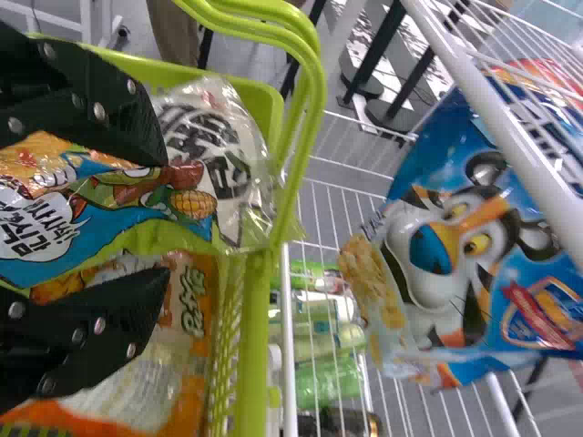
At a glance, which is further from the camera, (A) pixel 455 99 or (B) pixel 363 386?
(B) pixel 363 386

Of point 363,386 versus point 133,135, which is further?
point 363,386

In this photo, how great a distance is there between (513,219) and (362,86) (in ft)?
7.32

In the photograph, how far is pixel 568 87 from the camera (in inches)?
13.24

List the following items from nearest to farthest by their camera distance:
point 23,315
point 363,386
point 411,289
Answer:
point 23,315
point 411,289
point 363,386

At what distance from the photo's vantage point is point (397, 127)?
2.19 meters

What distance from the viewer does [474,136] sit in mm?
334

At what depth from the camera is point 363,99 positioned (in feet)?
7.65

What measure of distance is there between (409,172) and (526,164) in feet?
0.87

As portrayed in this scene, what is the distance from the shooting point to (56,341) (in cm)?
10.8

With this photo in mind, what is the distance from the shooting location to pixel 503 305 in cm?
28.1

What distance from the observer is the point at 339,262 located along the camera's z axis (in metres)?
0.45

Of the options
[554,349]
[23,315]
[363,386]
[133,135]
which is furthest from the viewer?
[363,386]

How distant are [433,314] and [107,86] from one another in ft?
0.99

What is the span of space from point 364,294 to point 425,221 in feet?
0.34

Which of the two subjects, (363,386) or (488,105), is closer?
(488,105)

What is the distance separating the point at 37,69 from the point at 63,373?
93mm

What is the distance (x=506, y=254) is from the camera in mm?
288

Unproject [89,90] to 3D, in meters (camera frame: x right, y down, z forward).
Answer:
(-0.068, -0.042, 0.118)

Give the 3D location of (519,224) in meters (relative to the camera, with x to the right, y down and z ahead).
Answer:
(0.181, 0.007, 0.287)

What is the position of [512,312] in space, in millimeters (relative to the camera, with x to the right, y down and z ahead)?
(168, 75, 275)

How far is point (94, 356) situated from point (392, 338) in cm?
28.9

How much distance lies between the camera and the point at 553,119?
0.30 m
